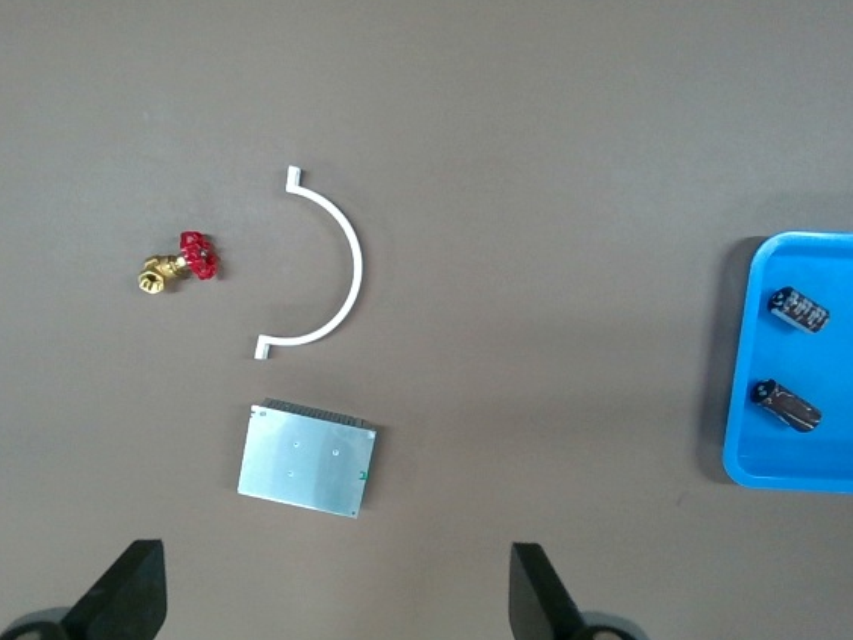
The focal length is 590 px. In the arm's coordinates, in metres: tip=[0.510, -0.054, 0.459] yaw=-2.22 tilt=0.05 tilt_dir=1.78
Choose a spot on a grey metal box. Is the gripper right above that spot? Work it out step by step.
Grey metal box: pixel (306, 459)
Where the gripper would land: (377, 357)
Offset right in the image ≈ -0.076 m
Offset up in the image ≈ -0.100 m
Image right, in the arm's axes = (cos(yaw), sin(yaw)) = (cos(-2.22), sin(-2.22)) = (-0.605, -0.797)
Image up, in the arm's axes = (-sin(yaw), cos(yaw)) = (0.797, -0.605)
Move = offset right · image right + offset up · image up = -0.076 · (-0.605, -0.797) + (-0.100) · (0.797, -0.605) = (-0.034, 0.121) m
Target = tip + move = (0.510, -0.054) + (-0.034, 0.121) = (0.476, 0.067) m
Length of the move = √((-0.034)² + 0.121²) = 0.126 m
Lined up (within 0.02 m)? 0.126 ≥ 0.02, so no
